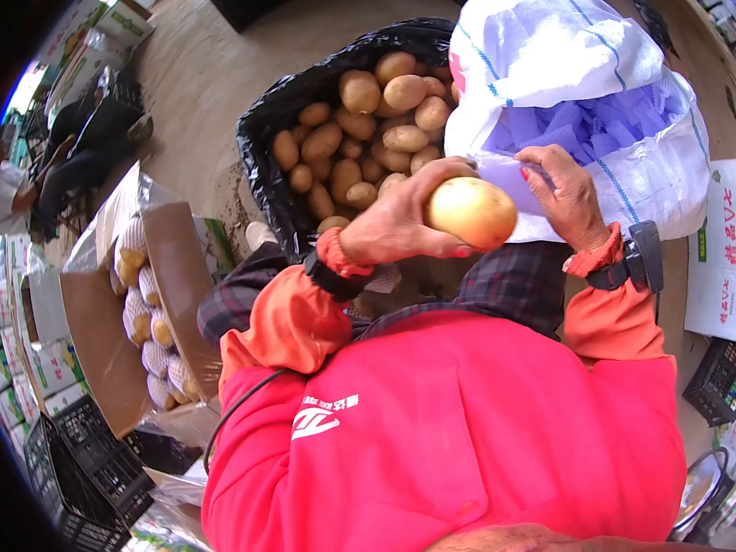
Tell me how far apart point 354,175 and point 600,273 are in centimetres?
53.9

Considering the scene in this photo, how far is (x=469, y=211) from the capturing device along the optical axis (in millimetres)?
206

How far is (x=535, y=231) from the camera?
0.348 m

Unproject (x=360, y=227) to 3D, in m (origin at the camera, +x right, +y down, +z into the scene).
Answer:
(-0.007, -0.042, 0.244)

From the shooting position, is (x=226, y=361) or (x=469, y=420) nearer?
(x=469, y=420)

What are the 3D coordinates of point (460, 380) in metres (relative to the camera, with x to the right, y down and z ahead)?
(0.069, 0.080, 0.197)

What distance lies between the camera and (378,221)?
0.774ft

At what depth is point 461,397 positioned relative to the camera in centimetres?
18.3

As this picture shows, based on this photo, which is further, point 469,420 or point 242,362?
point 242,362

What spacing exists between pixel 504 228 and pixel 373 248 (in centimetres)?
11.0

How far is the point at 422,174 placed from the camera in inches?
9.03

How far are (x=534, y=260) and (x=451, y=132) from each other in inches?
9.06

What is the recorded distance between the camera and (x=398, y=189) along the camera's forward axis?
0.762 feet

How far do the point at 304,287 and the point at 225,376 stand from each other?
0.431 feet

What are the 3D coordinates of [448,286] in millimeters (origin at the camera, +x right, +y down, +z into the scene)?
(204, 27, 697)

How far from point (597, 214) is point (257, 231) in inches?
31.19

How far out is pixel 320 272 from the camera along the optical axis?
0.830 feet

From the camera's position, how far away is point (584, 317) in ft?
0.769

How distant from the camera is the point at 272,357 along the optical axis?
9.88 inches

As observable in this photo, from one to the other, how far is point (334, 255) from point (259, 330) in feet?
0.358
